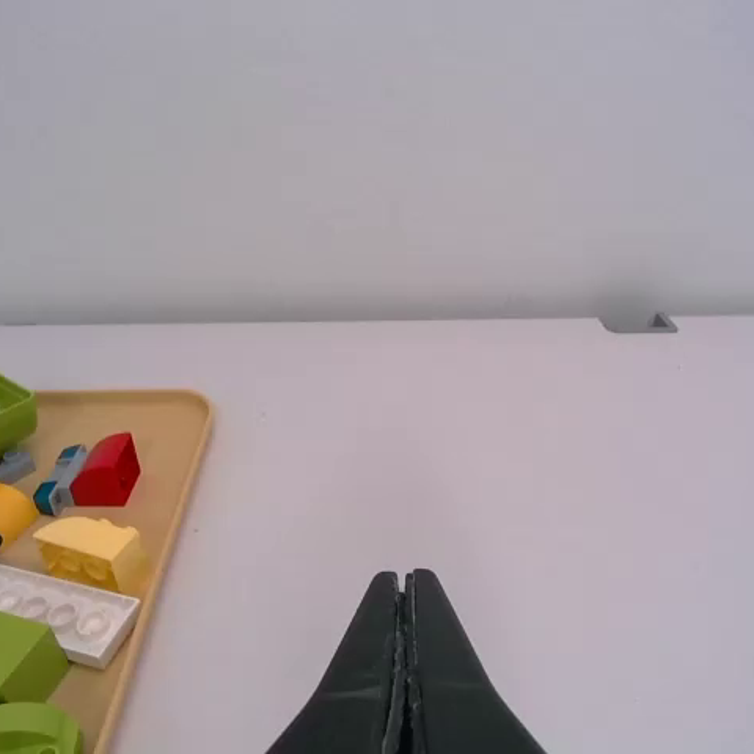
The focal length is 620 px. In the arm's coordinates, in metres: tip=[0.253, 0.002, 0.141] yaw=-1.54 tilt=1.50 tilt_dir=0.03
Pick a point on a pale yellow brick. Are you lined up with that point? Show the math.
Pale yellow brick: pixel (96, 553)
Spot straight below the gripper: below the picture
Offset right in the picture ~ -0.143 m
Offset up in the picture ~ 0.148 m
Picture right, in the arm's axes = (cos(yaw), sin(yaw)) = (cos(-1.54), sin(-1.54)) = (0.031, -1.000)
Picture up, in the arm's axes = (-sin(yaw), cos(yaw)) = (1.000, 0.031)
Move = offset right * picture right + offset up * picture up = -0.143 * (0.031, -1.000) + 0.148 * (1.000, 0.031) = (0.144, 0.148) m
Target = tip + move = (0.253, 0.002) + (0.144, 0.148) = (0.397, 0.150) m
Length of the move = sqrt(0.144**2 + 0.148**2) = 0.206 m
Lined up (within 0.02 m)? 0.206 >= 0.02, so no
